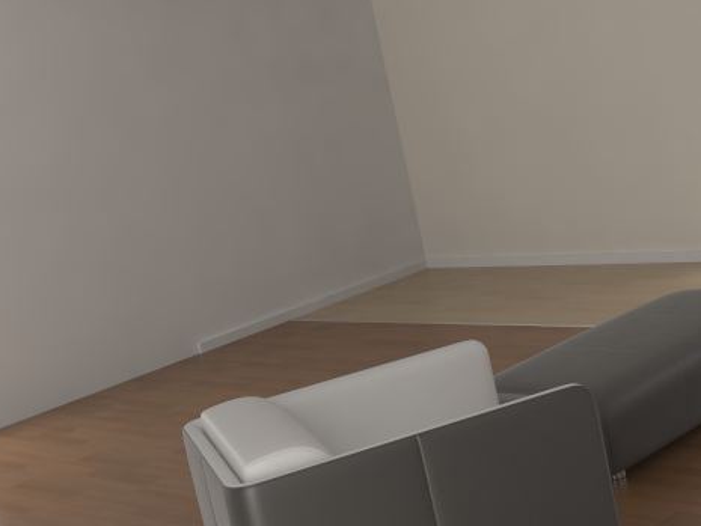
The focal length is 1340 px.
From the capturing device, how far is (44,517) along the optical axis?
546 cm

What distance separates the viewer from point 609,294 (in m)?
7.09

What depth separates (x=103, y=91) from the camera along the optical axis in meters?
7.63

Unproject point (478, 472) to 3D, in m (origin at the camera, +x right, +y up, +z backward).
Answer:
(0.30, -0.50, -3.15)

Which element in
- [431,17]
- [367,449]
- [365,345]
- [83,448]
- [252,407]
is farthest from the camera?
[431,17]

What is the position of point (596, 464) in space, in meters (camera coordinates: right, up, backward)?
(0.60, -0.50, -3.24)

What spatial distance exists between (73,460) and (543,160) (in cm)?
343

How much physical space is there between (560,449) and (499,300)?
14.4 ft

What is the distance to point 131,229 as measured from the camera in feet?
25.4

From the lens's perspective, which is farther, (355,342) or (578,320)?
(355,342)

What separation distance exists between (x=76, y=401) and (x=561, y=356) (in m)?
3.56

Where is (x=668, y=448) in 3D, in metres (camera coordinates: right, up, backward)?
(1.10, -0.64, -4.54)

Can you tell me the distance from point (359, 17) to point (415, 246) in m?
1.57

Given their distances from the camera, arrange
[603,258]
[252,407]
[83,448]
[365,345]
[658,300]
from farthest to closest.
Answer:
[603,258] > [365,345] > [83,448] > [658,300] > [252,407]

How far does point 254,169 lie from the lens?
8.26 meters

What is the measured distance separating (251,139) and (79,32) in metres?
1.24

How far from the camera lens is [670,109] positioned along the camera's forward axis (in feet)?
23.9

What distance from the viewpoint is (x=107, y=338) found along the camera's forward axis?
25.0 ft

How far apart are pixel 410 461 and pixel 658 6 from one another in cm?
473

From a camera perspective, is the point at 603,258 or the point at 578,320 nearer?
the point at 578,320

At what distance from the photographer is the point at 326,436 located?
3.79 metres

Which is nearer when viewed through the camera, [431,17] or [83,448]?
[83,448]

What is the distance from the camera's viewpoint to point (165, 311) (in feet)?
25.8
